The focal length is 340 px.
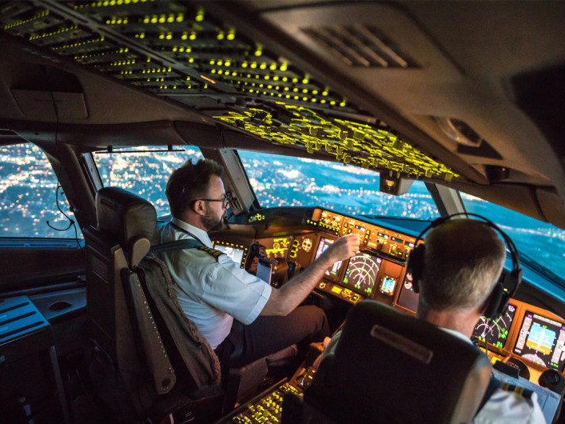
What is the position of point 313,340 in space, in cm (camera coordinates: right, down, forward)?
(22, 89, 238)

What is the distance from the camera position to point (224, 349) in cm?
187

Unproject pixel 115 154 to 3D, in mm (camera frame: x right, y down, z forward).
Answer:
(-1649, -572, 3377)

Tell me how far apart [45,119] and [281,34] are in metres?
2.99

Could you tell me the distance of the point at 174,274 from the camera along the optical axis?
5.35 feet

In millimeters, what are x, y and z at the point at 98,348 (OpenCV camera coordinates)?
(-944, 700, 1757)

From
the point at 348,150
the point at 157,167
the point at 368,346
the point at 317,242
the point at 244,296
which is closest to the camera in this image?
the point at 368,346

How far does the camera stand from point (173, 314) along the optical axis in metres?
1.56

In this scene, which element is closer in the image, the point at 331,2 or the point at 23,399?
the point at 331,2

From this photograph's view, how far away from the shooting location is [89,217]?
3624mm

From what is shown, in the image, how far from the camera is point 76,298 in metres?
2.90

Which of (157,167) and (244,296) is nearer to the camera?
(244,296)

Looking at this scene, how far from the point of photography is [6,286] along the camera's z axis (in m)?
2.92

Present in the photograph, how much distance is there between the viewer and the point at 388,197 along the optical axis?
8.31 feet

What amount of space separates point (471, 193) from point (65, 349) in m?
2.97

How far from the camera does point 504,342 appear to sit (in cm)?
197

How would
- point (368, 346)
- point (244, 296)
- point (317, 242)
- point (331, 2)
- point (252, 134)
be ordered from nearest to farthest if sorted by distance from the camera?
point (331, 2), point (368, 346), point (244, 296), point (252, 134), point (317, 242)

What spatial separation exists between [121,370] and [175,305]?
0.40 meters

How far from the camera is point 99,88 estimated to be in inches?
87.9

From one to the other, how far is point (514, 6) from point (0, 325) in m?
2.84

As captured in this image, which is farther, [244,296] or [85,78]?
[85,78]

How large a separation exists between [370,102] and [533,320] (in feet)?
5.94

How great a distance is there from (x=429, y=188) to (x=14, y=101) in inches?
122
